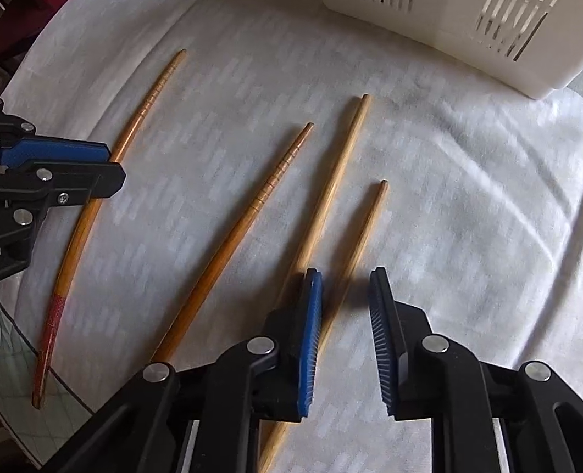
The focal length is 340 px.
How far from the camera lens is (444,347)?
0.076m

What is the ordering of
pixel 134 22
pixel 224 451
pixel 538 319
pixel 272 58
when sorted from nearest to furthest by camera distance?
pixel 224 451 → pixel 538 319 → pixel 272 58 → pixel 134 22

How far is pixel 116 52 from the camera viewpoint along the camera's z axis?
0.555 feet

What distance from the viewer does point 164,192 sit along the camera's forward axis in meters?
0.148

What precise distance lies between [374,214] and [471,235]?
0.042 m

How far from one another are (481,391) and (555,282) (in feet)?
0.306

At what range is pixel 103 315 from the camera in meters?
0.146

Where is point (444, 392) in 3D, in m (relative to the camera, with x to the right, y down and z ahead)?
(0.032, 0.035, 0.063)

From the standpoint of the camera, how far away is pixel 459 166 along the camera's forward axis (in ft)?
0.424

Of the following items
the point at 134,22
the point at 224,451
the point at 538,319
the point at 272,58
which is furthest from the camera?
the point at 134,22

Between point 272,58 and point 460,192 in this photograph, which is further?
point 272,58

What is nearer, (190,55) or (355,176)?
(355,176)

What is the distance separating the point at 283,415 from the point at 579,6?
0.512ft

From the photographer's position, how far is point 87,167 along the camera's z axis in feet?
0.413

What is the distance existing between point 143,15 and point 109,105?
0.226 ft

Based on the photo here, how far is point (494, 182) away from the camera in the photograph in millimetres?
126

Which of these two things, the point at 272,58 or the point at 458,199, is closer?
the point at 458,199

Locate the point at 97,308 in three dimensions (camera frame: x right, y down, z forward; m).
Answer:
(-0.097, 0.038, 0.147)

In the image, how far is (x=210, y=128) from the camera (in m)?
0.149

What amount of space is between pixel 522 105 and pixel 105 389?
25.2 cm

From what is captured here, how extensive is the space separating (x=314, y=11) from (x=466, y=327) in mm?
172

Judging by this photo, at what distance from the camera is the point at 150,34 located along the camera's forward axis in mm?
167

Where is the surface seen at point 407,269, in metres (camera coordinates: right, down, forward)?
(0.045, 0.014, 0.127)
